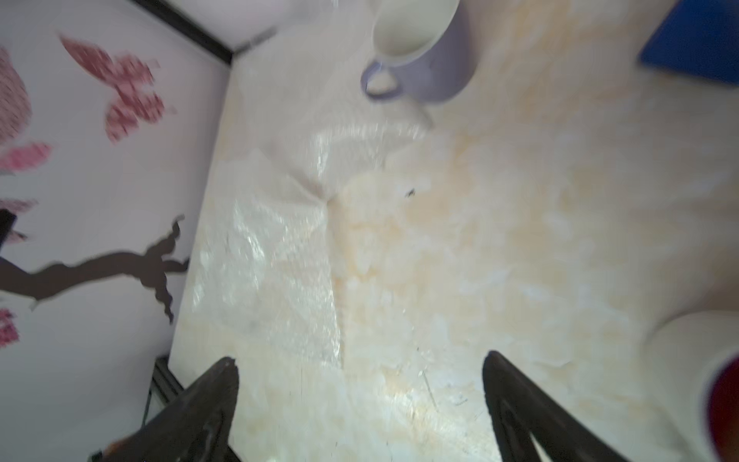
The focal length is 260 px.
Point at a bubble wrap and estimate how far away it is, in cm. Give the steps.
Position in the image: (260, 262)
Endpoints: (263, 155), (265, 340)
Size in pixels = sqrt((265 - 263)^2 + (340 - 155)^2) = 185 px
Real size ≈ 31.4 cm
Depth = focal length * real size / size in pixels = 260 * 31.4 / 185 = 44.1 cm
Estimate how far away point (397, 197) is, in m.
0.32
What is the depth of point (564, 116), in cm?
23.5
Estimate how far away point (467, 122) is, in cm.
28.5
